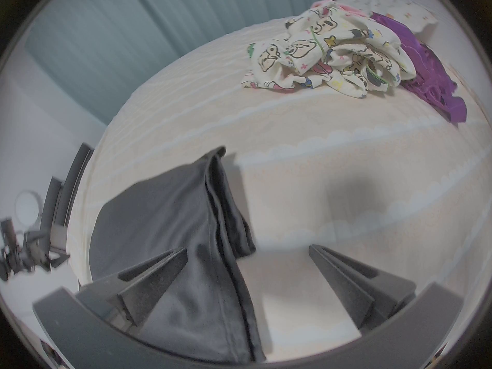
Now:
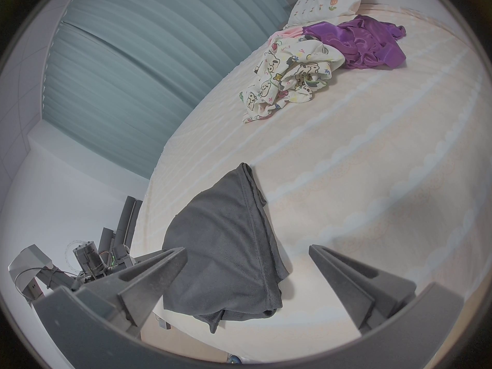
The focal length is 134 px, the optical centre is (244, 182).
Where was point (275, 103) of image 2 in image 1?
[307, 76]
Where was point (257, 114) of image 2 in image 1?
[272, 80]
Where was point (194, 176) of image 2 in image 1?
[146, 144]
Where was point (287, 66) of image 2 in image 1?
[351, 35]
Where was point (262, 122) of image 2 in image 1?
[275, 95]
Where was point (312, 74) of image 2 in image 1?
[379, 67]
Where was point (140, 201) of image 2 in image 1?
[94, 151]
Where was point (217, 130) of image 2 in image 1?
[197, 86]
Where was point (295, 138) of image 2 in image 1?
[334, 147]
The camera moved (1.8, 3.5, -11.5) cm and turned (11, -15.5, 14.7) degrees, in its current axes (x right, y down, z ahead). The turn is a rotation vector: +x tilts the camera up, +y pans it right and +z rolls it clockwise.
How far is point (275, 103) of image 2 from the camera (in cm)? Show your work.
Same point in image 1: (307, 76)
Lens distortion: too large to triangulate
Estimated depth ≈ 25.2 cm
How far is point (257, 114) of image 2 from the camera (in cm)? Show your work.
Same point in image 1: (272, 80)
Lens distortion: too large to triangulate
Estimated depth ≈ 27.8 cm
